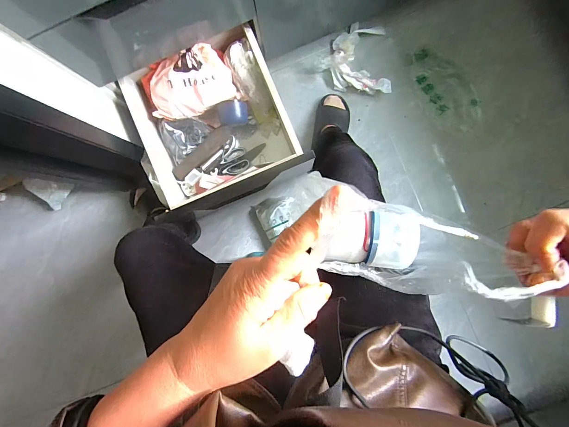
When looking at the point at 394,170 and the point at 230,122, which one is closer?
the point at 230,122

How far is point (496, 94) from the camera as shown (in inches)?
41.19

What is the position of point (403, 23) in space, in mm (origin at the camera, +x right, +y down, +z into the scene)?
(414, -664, 989)

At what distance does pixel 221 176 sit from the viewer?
33.92 inches

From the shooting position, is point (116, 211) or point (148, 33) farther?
point (116, 211)

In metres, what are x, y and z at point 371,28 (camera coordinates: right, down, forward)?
(0.299, -0.639, 0.978)

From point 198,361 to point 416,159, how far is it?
101.1 centimetres

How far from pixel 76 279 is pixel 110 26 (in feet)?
2.764

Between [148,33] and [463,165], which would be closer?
[148,33]

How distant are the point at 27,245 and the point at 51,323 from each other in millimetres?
304

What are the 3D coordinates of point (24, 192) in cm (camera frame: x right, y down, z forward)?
(-92.2, -7.3, 100.4)

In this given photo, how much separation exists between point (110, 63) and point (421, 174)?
103.1cm

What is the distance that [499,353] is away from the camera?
370mm

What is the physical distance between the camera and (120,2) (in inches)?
20.57

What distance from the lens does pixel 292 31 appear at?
3.206ft

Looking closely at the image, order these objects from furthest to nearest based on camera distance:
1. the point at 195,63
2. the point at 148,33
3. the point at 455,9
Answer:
the point at 455,9
the point at 148,33
the point at 195,63

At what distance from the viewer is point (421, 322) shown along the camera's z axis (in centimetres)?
41.2

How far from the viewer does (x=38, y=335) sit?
3.429ft

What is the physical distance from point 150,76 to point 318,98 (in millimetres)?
539

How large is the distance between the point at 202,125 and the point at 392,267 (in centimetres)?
69.1

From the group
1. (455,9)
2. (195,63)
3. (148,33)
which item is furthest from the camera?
(455,9)

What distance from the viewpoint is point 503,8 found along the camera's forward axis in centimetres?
99.2

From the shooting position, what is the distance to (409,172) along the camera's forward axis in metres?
0.998
